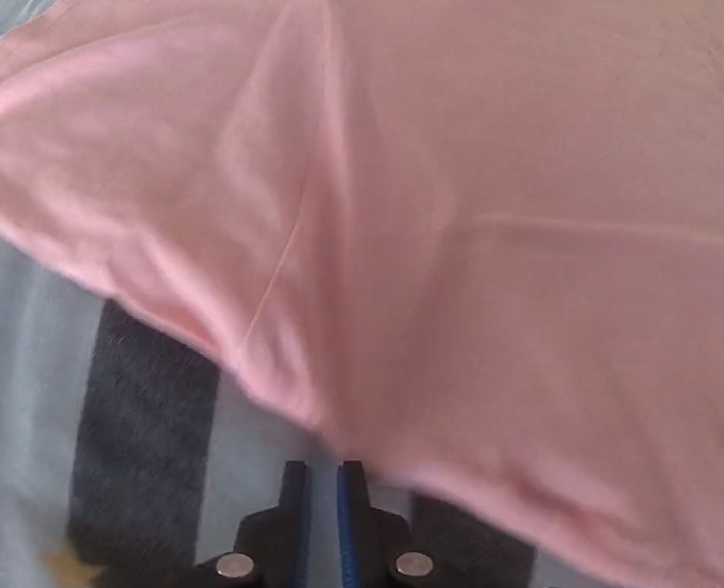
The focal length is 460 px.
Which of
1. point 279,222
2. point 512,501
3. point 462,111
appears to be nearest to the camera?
point 512,501

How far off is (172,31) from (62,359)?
151mm

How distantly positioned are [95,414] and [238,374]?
52 mm

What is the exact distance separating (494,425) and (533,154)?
0.341 feet

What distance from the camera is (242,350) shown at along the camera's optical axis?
12.2cm

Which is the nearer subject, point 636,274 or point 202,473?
point 202,473

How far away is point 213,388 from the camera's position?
0.130m

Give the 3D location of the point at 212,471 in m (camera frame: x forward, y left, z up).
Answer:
(0.122, 0.043, -0.051)

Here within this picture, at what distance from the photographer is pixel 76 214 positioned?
0.445ft

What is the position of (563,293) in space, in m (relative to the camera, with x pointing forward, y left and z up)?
(0.143, -0.067, 0.002)

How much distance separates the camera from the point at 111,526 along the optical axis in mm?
113

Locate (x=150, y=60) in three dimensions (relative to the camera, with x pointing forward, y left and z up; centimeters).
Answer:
(16.8, 8.8, 10.5)

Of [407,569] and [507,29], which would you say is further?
[507,29]

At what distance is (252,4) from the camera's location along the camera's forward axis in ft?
0.605

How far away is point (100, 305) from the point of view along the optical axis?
0.138 metres

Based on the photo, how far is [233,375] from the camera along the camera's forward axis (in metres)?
0.130

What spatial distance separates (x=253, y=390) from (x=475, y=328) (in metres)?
0.067

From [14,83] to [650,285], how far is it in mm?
289

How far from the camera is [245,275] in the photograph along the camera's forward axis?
0.425 ft

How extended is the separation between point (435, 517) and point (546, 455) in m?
0.037

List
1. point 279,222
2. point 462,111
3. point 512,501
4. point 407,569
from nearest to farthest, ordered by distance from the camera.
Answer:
1. point 407,569
2. point 512,501
3. point 279,222
4. point 462,111

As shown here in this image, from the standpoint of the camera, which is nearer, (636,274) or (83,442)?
(83,442)

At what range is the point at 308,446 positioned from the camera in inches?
4.91
